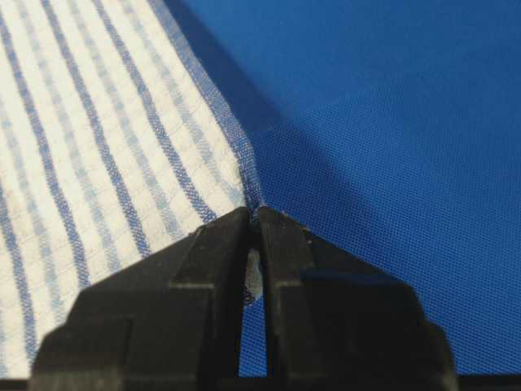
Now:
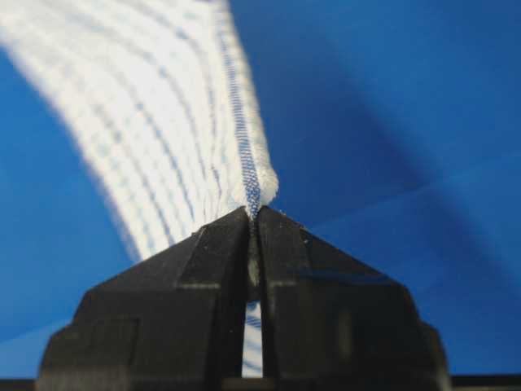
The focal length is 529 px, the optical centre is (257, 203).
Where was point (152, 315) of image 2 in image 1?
on the gripper
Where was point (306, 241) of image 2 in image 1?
on the gripper
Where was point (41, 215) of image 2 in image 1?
out of view
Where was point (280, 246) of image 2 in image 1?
on the gripper
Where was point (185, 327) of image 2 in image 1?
on the gripper
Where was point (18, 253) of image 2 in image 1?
out of view
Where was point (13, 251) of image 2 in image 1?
out of view
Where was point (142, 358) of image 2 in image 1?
on the gripper
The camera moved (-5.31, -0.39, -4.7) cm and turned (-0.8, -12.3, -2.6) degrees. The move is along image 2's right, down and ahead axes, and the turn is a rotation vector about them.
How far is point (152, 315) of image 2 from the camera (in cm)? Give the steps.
Match in image 1: it moves with the camera, so can't triangulate
Depth ≈ 7.5 cm
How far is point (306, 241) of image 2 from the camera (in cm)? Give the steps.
Match in image 1: it moves with the camera, so can't triangulate
Depth ≈ 11.4 cm
